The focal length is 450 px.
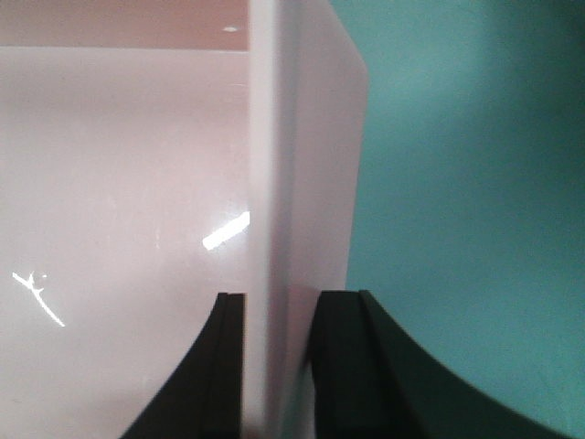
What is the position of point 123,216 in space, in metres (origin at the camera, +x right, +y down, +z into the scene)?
(-0.075, 0.005, 0.201)

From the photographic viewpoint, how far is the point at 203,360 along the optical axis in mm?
84

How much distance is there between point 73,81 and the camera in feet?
0.658

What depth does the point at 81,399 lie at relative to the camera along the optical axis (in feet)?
0.692

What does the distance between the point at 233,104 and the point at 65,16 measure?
0.070m

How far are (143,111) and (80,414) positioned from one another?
142mm

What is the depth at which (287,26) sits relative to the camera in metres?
0.088

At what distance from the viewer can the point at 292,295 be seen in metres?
0.094

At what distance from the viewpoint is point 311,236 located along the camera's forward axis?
11.8 cm

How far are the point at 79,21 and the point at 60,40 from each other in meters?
0.029

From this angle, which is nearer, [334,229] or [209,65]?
[334,229]

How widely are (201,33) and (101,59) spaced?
0.057 m

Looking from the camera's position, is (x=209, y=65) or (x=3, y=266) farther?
(x=3, y=266)

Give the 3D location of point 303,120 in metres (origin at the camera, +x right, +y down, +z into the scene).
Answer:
(0.002, -0.019, 0.104)

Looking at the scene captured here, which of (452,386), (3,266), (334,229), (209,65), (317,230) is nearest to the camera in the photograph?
(452,386)

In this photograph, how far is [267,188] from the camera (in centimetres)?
8.6

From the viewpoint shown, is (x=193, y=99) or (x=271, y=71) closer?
(x=271, y=71)

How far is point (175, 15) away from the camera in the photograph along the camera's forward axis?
0.159 metres

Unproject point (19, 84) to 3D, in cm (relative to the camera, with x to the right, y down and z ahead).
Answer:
(-12.5, -5.5, 20.8)

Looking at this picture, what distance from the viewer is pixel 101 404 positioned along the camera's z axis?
8.20 inches

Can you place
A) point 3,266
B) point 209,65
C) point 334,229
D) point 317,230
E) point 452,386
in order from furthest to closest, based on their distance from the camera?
point 3,266
point 209,65
point 334,229
point 317,230
point 452,386

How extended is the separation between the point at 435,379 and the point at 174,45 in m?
0.161

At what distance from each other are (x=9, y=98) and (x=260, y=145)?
18.1cm
